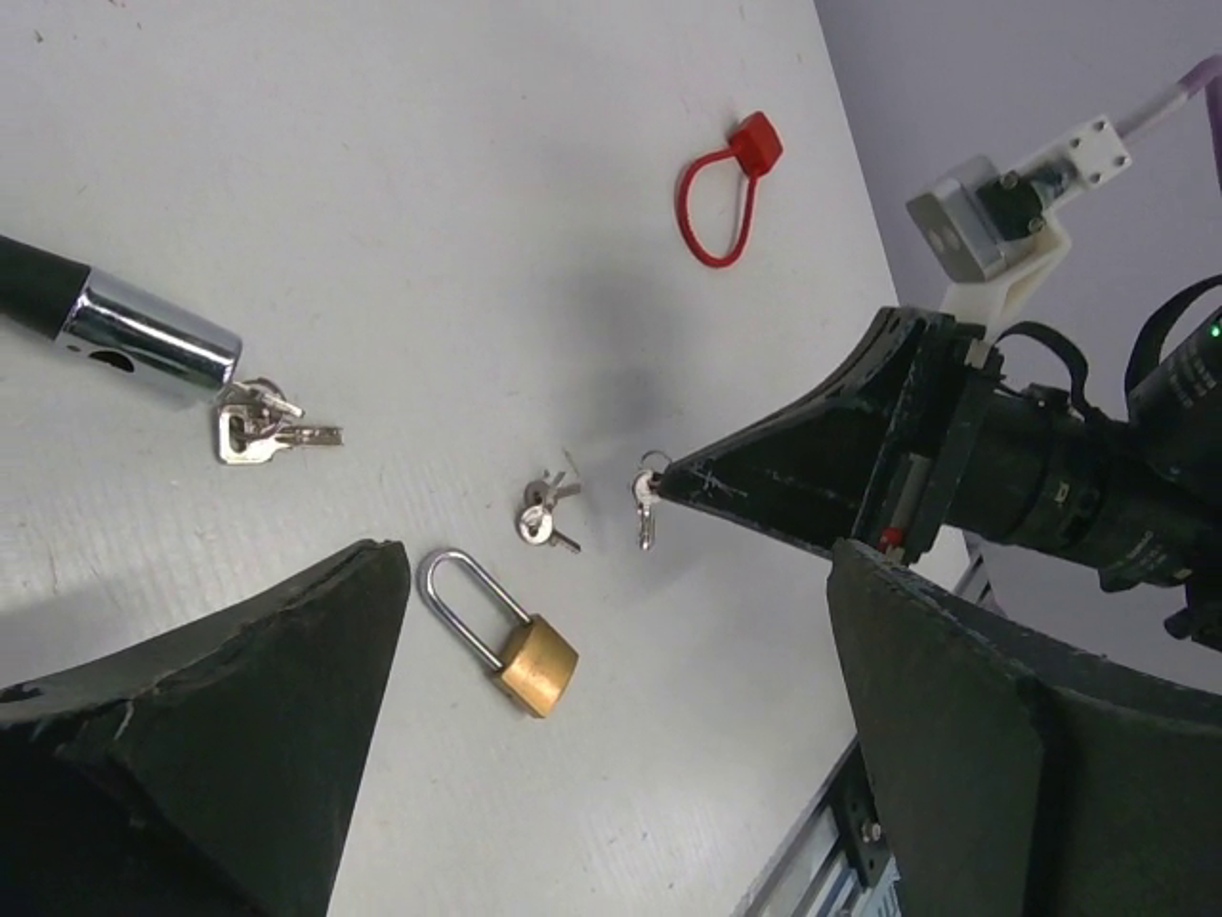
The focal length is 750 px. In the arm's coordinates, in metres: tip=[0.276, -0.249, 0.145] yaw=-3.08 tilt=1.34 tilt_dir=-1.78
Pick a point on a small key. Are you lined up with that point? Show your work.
Small key: pixel (235, 419)
Spot straight below the gripper: (305, 615)
Gap right in the image ≈ -0.034 m
Gap up in the image ≈ 0.053 m
Image right, in the arm's axes = (cos(yaw), sin(yaw)) = (cos(-3.08), sin(-3.08)) = (-0.998, -0.062)
Image up, in the arm's axes = (-sin(yaw), cos(yaw)) = (0.062, -0.998)
Move = gap right × image right + gap up × image up = -0.034 × (-0.998, -0.062) + 0.053 × (0.062, -0.998) = (0.037, -0.051) m
New position = tip + move = (0.276, -0.249) + (0.037, -0.051) = (0.313, -0.300) m
Length of the move = √(0.037² + (-0.051)²) = 0.063 m
Lined up (within 0.02 m)? 0.063 ≥ 0.02, so no
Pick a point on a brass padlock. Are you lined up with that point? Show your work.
Brass padlock: pixel (531, 669)
Spot straight below the gripper: (305, 615)
Gap right in the image ≈ 0.084 m
Gap up in the image ≈ -0.011 m
Image right, in the arm's axes = (cos(yaw), sin(yaw)) = (cos(-3.08), sin(-3.08)) = (-0.998, -0.062)
Image up, in the arm's axes = (-sin(yaw), cos(yaw)) = (0.062, -0.998)
Move = gap right × image right + gap up × image up = 0.084 × (-0.998, -0.062) + (-0.011) × (0.062, -0.998) = (-0.085, 0.006) m
New position = tip + move = (0.276, -0.249) + (-0.085, 0.006) = (0.191, -0.243) m
Length of the move = √((-0.085)² + 0.006²) = 0.085 m
Lined up (within 0.02 m)? 0.085 ≥ 0.02, so no
